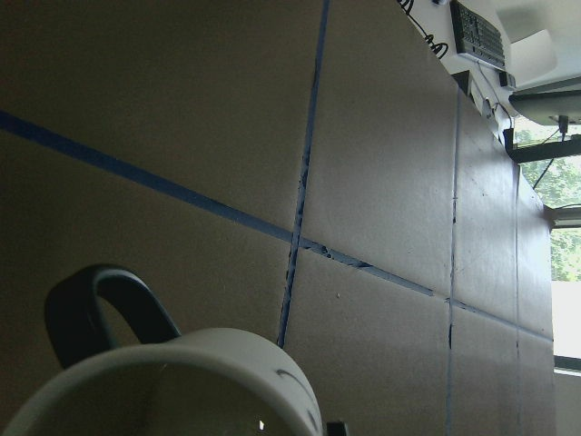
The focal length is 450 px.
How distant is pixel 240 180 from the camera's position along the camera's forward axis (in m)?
0.361

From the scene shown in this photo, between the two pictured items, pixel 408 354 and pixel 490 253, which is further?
pixel 490 253

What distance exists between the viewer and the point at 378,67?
0.536m

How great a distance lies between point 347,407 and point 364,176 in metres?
0.243

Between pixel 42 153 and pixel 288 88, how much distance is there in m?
0.215

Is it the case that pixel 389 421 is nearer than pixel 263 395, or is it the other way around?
pixel 263 395

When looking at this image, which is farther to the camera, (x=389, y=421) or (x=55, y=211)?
(x=389, y=421)

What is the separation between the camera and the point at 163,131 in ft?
1.041

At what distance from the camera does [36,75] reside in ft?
0.858

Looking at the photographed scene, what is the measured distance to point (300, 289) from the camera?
40.5 cm

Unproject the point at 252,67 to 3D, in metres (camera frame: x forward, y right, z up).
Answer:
(0.379, -0.066, 0.129)

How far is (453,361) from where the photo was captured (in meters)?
0.654

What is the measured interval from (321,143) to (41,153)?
247 mm

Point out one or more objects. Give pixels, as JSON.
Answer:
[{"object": "handle", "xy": [95, 305]}]

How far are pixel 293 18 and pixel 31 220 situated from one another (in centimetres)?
29.0

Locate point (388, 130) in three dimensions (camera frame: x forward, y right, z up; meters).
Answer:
(0.545, 0.071, 0.107)

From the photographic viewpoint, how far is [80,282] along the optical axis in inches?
4.99

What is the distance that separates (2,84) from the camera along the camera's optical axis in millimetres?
249
